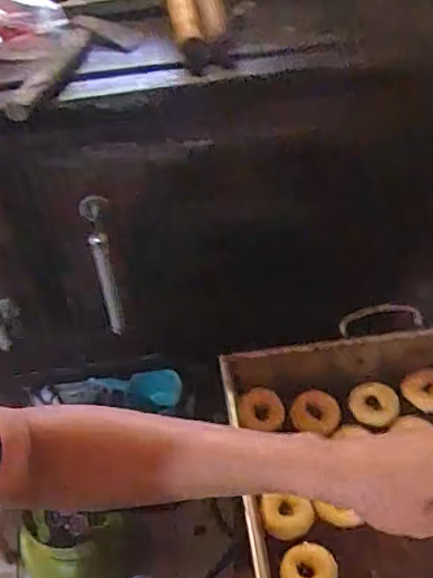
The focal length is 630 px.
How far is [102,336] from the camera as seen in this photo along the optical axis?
1.128m

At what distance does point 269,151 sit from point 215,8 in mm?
191

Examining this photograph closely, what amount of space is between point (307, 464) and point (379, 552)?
40.1 cm

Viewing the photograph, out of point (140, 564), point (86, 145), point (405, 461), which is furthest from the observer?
point (140, 564)

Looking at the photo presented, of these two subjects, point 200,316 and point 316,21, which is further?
point 200,316

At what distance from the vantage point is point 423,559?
2.570 feet

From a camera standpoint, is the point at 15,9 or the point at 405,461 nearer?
the point at 405,461

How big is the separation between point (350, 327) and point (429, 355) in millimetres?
126

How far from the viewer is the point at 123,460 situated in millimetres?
484

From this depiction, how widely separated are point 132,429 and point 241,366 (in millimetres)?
463

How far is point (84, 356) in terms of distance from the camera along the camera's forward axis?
1169 mm

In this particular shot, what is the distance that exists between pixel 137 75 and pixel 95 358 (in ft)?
1.748

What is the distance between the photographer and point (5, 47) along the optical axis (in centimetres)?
86.0

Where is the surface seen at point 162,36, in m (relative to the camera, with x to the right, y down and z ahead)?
(-0.075, -0.342, 0.903)

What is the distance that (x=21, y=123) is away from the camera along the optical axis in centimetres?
84.8

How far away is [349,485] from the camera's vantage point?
0.477 metres

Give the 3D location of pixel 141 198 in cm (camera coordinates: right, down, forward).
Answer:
(-10.6, -12.6, 90.1)

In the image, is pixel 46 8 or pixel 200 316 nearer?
pixel 46 8

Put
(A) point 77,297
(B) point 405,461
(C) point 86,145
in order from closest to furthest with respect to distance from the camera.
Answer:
(B) point 405,461
(C) point 86,145
(A) point 77,297

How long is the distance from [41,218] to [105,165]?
12.5 centimetres

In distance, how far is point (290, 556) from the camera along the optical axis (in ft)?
2.620

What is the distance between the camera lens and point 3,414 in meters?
0.492

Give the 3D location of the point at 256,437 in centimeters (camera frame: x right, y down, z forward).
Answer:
(3.2, 11.9, 49.4)
